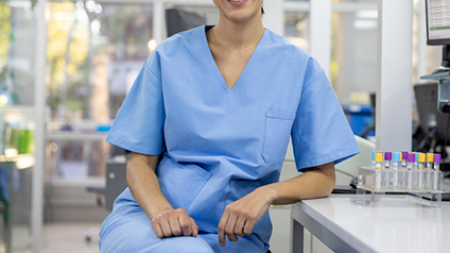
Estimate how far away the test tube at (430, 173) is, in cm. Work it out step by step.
Edges: (430, 152), (429, 190)
Actual size ≈ 8.4 cm
Size in the image = sqrt((430 - 429)^2 + (190 - 152)^2) = 38 px
Focal length ≈ 540 px
Depth = focal length * actual size / size in the image = 540 * 8.4 / 38 = 119.4 cm
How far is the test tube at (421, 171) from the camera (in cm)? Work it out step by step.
Edges: (422, 152), (420, 190)
Actual size ≈ 8.5 cm
Size in the image = sqrt((422 - 420)^2 + (190 - 152)^2) = 38 px
Depth = focal length * actual size / size in the image = 540 * 8.5 / 38 = 120.8 cm
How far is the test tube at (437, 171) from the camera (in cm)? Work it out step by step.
Edges: (437, 153), (436, 189)
Actual size ≈ 8.1 cm
Size in the image = sqrt((437 - 436)^2 + (189 - 153)^2) = 36 px
Depth = focal length * actual size / size in the image = 540 * 8.1 / 36 = 121.5 cm
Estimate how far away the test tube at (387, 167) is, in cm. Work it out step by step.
Edges: (388, 151), (386, 188)
Actual size ≈ 8.3 cm
Size in the image = sqrt((388 - 386)^2 + (188 - 151)^2) = 37 px
Depth = focal length * actual size / size in the image = 540 * 8.3 / 37 = 121.1 cm
